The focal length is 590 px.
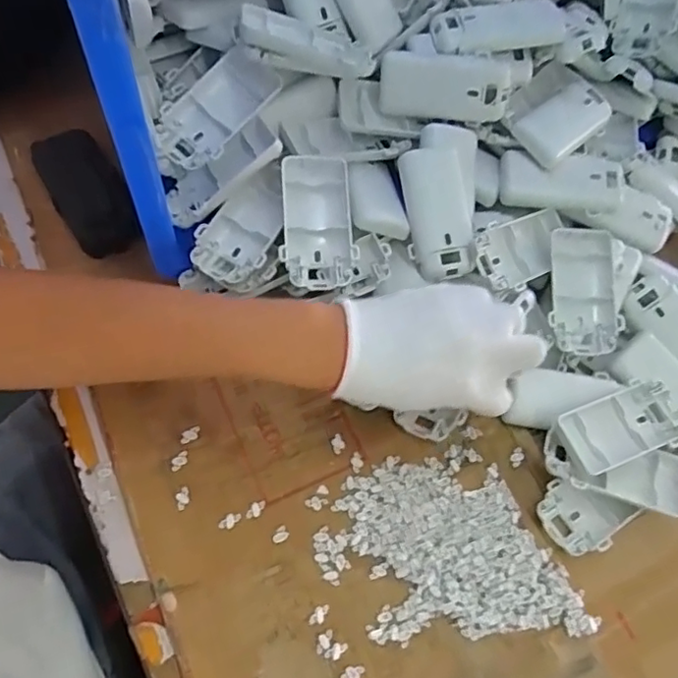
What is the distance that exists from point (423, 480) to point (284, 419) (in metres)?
0.108

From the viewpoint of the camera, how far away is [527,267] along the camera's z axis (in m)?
0.437

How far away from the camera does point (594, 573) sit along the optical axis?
0.401 m

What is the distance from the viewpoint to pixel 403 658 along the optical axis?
37.2 cm

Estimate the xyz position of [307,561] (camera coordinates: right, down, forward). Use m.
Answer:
(-0.021, 0.146, 0.392)

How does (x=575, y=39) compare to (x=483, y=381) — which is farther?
(x=575, y=39)

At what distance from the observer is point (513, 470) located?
0.422 meters

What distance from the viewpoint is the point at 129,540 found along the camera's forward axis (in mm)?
392

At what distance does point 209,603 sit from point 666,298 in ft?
1.283

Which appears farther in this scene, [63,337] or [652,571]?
[652,571]

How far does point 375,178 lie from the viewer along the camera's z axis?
0.447m

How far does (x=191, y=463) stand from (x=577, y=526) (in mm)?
272

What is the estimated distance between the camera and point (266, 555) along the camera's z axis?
393mm

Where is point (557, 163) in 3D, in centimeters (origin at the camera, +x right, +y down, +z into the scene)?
(16.6, -13.3, 44.5)

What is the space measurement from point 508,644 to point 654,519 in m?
0.142

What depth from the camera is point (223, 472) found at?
0.413m

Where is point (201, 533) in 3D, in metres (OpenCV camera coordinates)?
(-0.090, 0.128, 0.394)

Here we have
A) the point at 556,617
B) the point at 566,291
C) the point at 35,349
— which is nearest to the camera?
the point at 35,349

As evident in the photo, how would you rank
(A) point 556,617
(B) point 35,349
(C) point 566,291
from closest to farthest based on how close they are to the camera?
1. (B) point 35,349
2. (A) point 556,617
3. (C) point 566,291

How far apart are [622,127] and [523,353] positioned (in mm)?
277

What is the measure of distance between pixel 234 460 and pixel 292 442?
0.137 ft

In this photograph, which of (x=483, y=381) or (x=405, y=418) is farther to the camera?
(x=405, y=418)

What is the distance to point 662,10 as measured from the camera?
487mm
